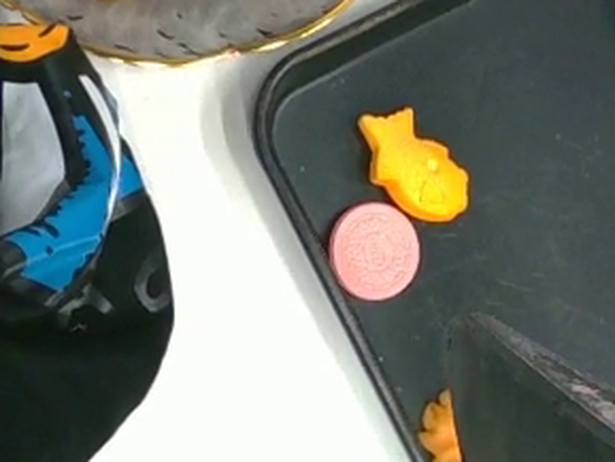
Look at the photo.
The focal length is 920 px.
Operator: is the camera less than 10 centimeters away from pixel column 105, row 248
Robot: No.
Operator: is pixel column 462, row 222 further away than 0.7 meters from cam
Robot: No.
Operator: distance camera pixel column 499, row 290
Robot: 46.0 centimeters.
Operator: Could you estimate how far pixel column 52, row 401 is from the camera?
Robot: 33.6 centimeters.
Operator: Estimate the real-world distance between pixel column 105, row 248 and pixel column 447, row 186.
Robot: 16.4 centimeters.
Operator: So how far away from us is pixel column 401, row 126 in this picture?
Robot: 43.3 centimeters.
